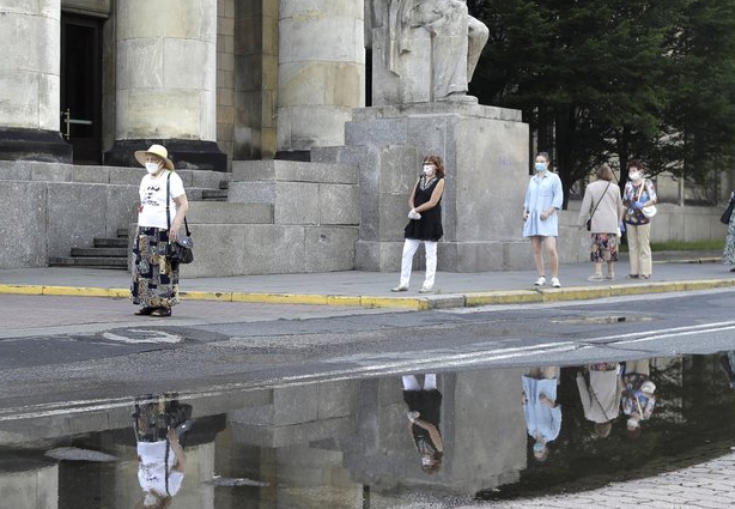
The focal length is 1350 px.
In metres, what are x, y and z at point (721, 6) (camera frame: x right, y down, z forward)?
(9.38, -6.57, 35.88)

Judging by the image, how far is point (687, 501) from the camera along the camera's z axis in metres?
5.98

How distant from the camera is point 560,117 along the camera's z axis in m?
34.9

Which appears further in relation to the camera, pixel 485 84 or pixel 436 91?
pixel 485 84

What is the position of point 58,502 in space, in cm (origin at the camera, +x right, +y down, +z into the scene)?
(-129, 104, 567)

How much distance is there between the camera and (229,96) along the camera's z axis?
32188mm

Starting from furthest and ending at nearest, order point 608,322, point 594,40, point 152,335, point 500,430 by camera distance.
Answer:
point 594,40, point 608,322, point 152,335, point 500,430

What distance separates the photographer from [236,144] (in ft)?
106

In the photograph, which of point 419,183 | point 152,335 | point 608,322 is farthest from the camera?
point 419,183

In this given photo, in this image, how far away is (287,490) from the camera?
6035 millimetres

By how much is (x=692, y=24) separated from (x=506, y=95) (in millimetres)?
6319

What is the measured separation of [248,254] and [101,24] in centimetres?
1195

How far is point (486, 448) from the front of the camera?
23.6 ft

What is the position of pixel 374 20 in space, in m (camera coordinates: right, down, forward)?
(0.11, -3.97, 22.94)

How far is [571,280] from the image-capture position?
20637 millimetres

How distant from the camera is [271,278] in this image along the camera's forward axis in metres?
19.7

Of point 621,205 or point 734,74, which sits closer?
point 621,205

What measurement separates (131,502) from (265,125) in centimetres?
2697

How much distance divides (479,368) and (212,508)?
508 centimetres

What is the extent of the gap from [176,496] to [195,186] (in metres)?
17.8

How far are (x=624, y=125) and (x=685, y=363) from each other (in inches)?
951

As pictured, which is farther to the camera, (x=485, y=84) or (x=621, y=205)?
(x=485, y=84)

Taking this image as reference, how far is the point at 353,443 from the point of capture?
23.7 ft
